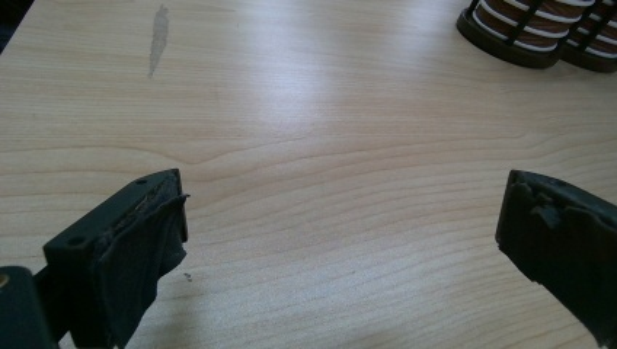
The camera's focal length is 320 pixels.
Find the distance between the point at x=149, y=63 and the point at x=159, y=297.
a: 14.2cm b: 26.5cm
a
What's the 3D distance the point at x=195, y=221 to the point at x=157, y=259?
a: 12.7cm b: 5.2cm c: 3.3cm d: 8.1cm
b
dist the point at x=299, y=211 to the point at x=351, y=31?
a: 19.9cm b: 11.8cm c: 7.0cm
a
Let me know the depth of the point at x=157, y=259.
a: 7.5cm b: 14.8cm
a
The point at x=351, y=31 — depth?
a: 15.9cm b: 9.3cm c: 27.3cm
c
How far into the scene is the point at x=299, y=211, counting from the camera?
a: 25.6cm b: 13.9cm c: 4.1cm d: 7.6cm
b
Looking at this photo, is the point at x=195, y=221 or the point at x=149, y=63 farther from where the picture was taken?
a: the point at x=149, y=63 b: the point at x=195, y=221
a
